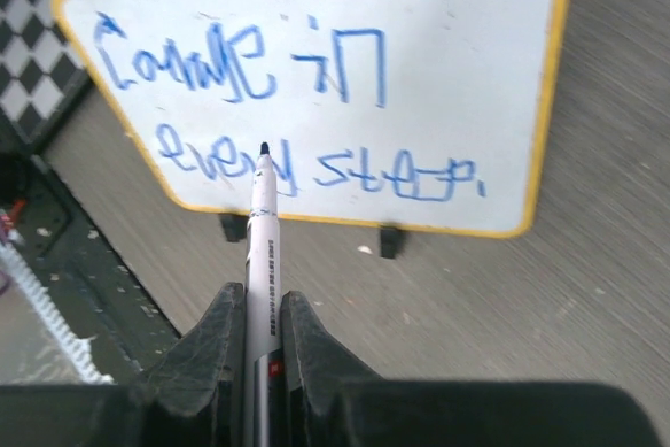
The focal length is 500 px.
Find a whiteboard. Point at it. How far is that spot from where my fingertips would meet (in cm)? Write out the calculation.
Where the fingertips would meet: at (265, 298), depth: about 14.9 cm
Whiteboard: at (368, 62), depth: about 27.7 cm
Ahead = object depth - fingertip depth = 27.7 - 14.9 = 12.8 cm
Right of the fingertips: about 5.5 cm
Down from the fingertips: about -11.6 cm
Straight-line distance = sqrt(ahead^2 + right^2 + down^2) = sqrt(12.8^2 + 5.5^2 + (-11.6)^2) = 18.1 cm
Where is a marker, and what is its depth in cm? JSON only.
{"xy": [263, 401], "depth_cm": 10.6}
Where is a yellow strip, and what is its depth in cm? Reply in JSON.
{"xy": [551, 68], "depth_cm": 24.3}
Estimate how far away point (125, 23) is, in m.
0.315
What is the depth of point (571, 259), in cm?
35.5
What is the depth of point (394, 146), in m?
0.321
